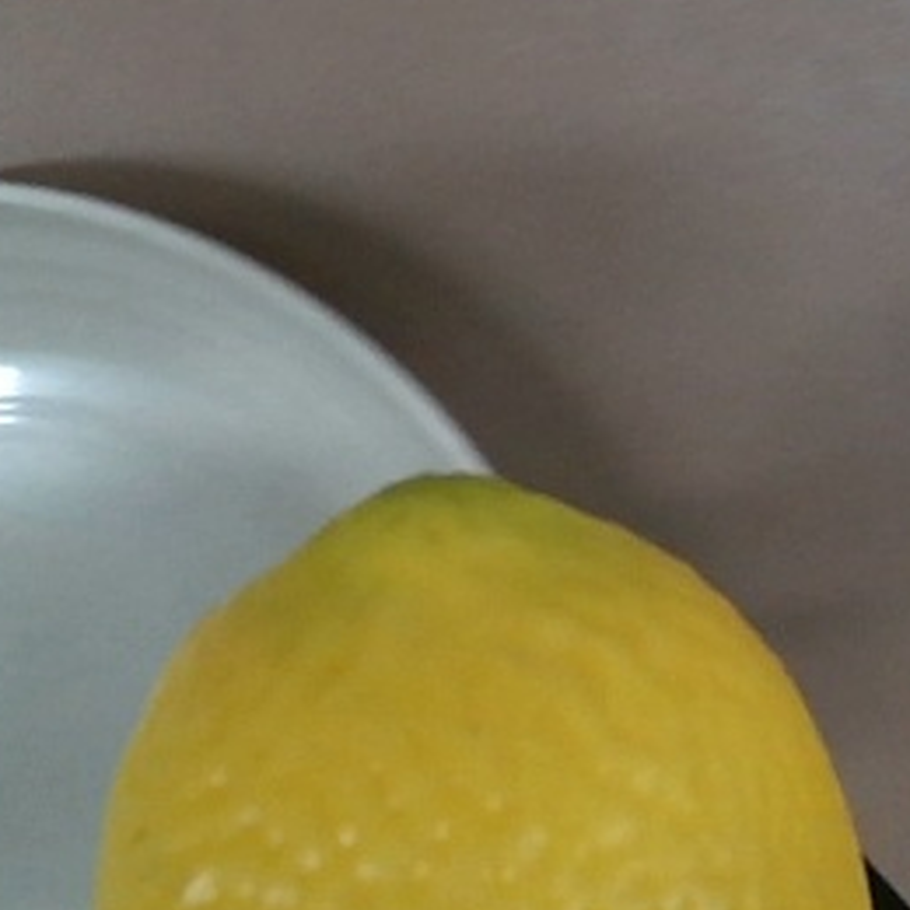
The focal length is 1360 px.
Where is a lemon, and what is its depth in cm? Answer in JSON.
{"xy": [484, 883], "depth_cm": 9.3}
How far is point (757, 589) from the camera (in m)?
0.226
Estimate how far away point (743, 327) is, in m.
0.221
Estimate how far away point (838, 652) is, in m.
0.227
